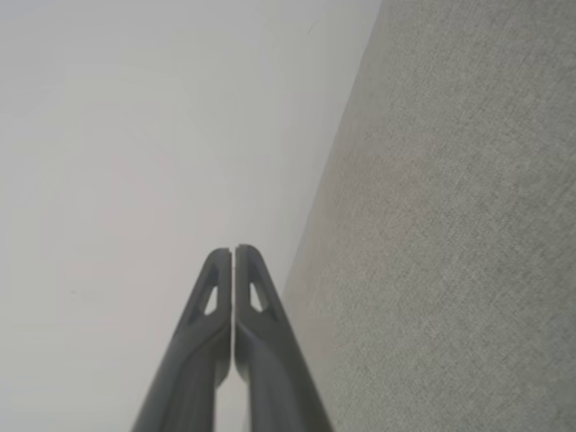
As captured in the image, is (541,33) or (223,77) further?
(223,77)

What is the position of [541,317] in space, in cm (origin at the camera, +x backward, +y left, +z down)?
(-17.2, -9.4, 3.8)

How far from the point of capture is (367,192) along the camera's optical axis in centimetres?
32.0

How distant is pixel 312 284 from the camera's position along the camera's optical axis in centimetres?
41.1

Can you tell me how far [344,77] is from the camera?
22.45 inches

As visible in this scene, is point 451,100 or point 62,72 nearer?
point 451,100

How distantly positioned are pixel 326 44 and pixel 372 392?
42.6cm

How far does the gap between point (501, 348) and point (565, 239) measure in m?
0.053

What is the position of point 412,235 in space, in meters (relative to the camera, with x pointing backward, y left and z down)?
(-0.255, -0.071, 0.011)

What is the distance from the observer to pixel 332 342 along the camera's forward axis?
34.6 centimetres

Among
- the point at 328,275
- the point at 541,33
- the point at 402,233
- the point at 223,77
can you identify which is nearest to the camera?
the point at 541,33

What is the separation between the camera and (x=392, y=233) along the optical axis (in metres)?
0.276

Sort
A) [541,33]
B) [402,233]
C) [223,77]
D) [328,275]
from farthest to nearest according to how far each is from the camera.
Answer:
[223,77] > [328,275] > [402,233] > [541,33]

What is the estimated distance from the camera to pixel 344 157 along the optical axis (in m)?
0.380

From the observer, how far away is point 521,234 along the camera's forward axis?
182 mm

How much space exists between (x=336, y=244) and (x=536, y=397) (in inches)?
8.14

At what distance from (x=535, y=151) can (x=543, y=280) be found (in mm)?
51

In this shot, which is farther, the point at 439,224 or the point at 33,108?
the point at 33,108

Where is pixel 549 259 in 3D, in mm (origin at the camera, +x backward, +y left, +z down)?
(-170, -96, 16)

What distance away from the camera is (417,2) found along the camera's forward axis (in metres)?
0.286

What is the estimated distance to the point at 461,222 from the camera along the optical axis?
8.51 inches

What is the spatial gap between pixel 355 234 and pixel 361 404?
117 mm

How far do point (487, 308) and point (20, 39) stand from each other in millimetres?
530
